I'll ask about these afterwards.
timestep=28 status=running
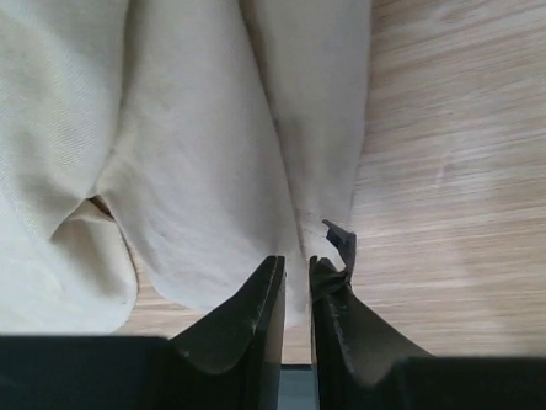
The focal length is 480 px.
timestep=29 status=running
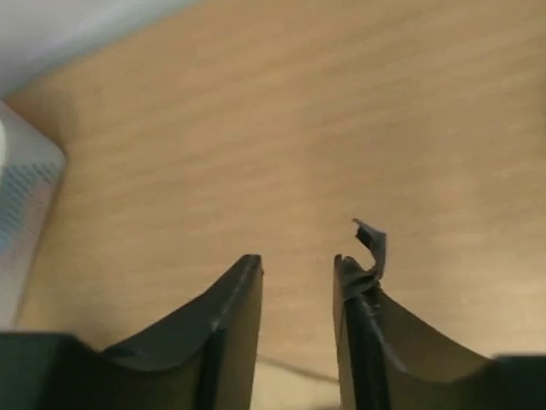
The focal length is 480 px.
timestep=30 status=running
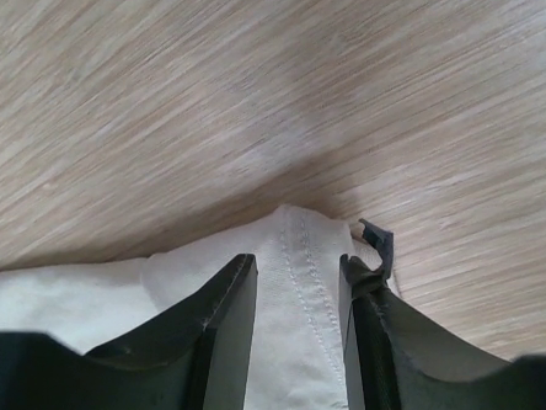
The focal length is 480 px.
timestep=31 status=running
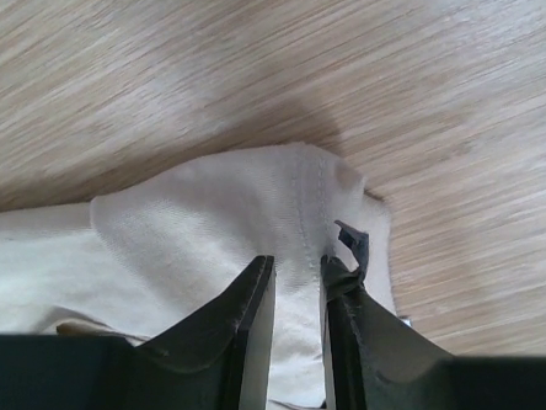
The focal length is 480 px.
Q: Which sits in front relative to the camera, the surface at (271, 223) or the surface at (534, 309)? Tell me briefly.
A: The surface at (271, 223) is closest.
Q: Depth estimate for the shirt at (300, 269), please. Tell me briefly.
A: The shirt at (300, 269) sits about 0.168 metres away.
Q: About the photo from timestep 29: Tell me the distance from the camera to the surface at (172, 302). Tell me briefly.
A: That's 0.529 metres.
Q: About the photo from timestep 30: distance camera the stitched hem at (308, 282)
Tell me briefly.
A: The depth is 0.171 metres.
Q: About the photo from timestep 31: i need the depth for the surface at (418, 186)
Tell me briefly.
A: It's 0.168 metres away.
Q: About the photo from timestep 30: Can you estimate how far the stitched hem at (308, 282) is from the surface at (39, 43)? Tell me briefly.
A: 0.128 metres
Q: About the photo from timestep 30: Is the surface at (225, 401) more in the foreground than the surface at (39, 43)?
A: Yep.
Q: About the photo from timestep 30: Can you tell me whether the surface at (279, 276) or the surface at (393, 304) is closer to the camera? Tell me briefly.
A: Should be the surface at (393, 304).
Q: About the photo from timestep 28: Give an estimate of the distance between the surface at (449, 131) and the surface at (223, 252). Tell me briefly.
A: Just about 0.102 metres.
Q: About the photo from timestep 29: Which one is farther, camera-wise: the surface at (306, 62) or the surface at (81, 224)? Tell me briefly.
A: That would be the surface at (81, 224).
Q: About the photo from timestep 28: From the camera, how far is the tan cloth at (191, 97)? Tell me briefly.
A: Its depth is about 0.137 metres.
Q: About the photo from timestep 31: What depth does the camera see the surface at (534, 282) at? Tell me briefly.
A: About 0.200 metres.
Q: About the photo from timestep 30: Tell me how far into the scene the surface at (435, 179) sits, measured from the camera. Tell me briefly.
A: Looks like 0.167 metres.
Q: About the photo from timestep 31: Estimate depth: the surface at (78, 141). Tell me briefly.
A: 0.163 metres, roughly.
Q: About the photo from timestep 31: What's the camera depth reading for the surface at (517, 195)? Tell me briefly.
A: Around 0.168 metres.
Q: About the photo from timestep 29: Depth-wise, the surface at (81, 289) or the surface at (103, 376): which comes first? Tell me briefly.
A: The surface at (103, 376), I think.
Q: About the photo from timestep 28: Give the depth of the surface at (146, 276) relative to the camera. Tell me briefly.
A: 0.230 metres.
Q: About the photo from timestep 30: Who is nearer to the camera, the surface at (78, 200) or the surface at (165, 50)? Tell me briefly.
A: The surface at (165, 50), by the look of it.
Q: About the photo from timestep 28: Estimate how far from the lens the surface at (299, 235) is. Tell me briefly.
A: Around 0.175 metres.
